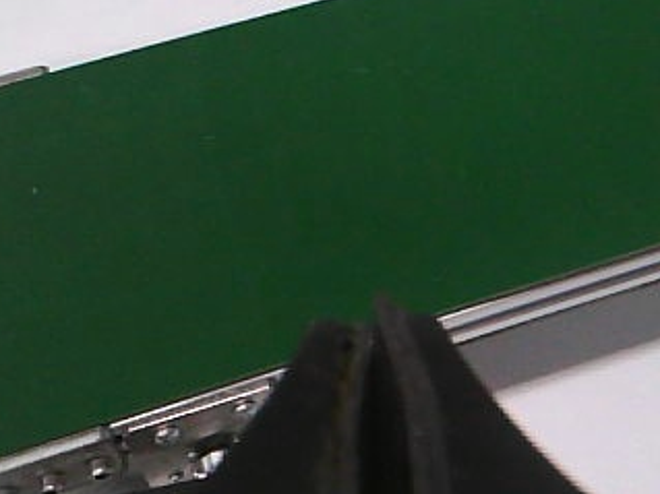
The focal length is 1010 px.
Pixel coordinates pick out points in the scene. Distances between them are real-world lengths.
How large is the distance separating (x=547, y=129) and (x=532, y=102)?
1.3cm

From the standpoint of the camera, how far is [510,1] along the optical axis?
1.280 ft

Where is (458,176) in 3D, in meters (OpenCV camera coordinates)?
(0.045, -0.024, 0.350)

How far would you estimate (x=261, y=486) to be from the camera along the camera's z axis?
0.082 meters

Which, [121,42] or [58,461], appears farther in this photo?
[121,42]

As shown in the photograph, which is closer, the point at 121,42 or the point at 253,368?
the point at 253,368

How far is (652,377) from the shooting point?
1.235 feet

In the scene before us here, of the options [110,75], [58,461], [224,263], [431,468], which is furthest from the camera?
[110,75]

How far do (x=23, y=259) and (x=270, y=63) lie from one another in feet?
0.378

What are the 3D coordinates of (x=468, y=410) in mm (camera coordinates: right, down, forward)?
(13, 15, 95)

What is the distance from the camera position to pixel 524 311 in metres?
0.332

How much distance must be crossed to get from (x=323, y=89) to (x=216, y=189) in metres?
0.057

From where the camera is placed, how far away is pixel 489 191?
0.345m

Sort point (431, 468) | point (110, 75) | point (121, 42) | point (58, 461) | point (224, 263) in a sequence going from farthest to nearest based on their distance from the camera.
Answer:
1. point (121, 42)
2. point (110, 75)
3. point (224, 263)
4. point (58, 461)
5. point (431, 468)

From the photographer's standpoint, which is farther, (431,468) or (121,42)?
(121,42)

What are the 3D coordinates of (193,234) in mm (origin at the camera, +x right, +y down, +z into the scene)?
(-47, -4, 349)

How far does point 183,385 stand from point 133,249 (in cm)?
5.5

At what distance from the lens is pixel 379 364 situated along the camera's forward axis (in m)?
0.112

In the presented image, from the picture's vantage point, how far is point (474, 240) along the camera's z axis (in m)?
0.336

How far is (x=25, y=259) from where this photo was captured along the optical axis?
35.0 cm

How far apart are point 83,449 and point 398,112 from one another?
0.156 meters

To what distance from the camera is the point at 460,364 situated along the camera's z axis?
0.105 metres

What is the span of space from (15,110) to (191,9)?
0.142m
